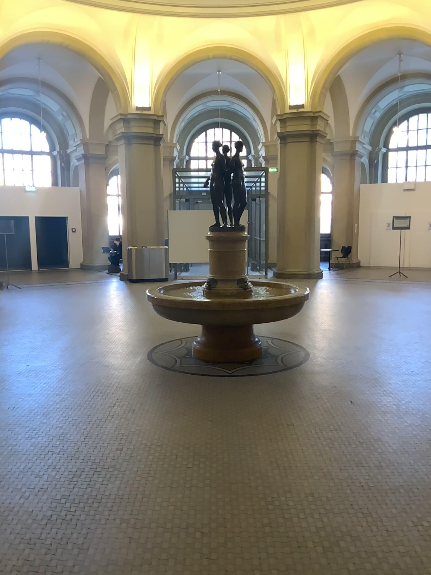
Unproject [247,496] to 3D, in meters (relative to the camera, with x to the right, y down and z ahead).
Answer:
(0.19, 1.23, 2.73)

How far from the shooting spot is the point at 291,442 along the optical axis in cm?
341

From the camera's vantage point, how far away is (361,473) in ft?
9.73

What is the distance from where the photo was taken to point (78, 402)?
13.8ft

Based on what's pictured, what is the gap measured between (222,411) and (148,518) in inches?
60.6

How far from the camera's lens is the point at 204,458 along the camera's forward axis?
3.18 m

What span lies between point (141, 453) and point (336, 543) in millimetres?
1433

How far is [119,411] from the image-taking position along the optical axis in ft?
13.1

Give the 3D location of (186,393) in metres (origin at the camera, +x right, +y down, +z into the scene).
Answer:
(-0.26, 1.04, 4.42)

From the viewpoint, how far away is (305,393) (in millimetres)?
4387

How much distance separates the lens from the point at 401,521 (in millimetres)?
2498

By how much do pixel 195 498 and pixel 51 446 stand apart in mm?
1225

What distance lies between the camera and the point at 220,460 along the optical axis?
315 centimetres

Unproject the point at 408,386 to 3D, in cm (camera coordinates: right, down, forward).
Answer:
(182, 99, 447)

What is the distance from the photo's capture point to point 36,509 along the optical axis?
2.61m
